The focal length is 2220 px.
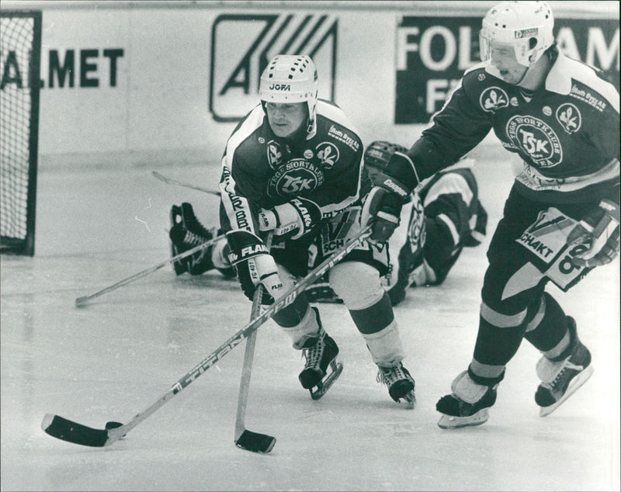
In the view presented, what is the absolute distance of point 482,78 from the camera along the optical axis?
4.25m

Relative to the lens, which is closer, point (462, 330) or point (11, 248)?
point (462, 330)

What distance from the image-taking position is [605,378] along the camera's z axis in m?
5.25

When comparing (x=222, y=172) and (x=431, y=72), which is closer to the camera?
(x=222, y=172)

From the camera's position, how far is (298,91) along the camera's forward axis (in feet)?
13.6

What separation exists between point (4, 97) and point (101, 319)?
8.31 feet

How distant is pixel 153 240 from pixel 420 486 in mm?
1108

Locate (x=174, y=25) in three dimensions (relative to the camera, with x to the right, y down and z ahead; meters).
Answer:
(-0.35, -0.57, 5.75)

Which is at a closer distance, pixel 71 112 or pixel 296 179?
pixel 296 179

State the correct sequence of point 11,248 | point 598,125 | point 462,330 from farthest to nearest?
point 11,248, point 462,330, point 598,125

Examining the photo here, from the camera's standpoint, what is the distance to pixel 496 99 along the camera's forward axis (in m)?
4.25

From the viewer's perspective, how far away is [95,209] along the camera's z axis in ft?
17.7

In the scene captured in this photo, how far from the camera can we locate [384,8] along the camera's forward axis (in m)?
8.43

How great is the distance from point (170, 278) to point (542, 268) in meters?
0.90

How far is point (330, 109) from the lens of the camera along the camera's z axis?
4.39 metres

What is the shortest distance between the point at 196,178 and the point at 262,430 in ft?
1.80

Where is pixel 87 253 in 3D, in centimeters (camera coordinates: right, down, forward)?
(-54, 2, 534)

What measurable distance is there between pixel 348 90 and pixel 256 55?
27.1 inches

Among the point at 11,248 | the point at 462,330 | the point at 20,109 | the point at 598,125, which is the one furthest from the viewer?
the point at 20,109

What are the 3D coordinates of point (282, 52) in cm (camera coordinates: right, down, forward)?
(-6, -44, 510)

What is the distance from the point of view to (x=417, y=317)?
4.96 metres

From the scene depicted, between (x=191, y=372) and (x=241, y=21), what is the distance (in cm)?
159

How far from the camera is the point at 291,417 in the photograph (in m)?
4.47
